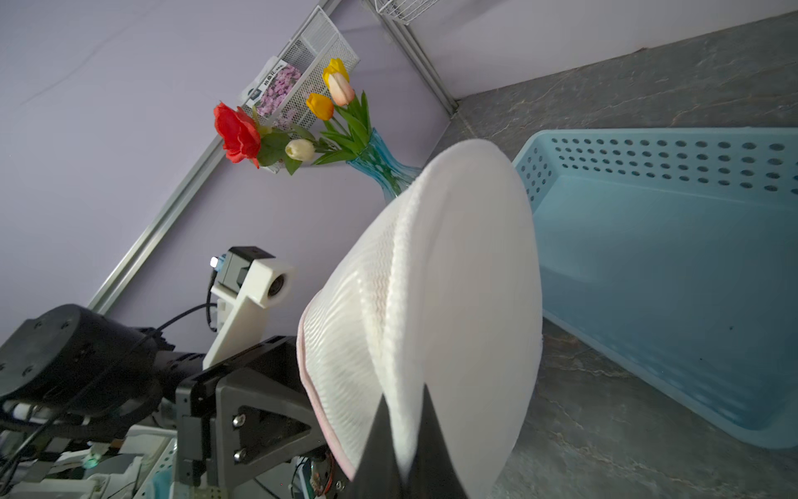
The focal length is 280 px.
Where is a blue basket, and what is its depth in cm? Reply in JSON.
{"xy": [666, 212], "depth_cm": 30.9}
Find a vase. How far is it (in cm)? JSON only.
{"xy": [395, 175], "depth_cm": 59.3}
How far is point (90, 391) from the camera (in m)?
0.18
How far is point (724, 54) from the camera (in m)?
0.35
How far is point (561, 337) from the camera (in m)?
0.32
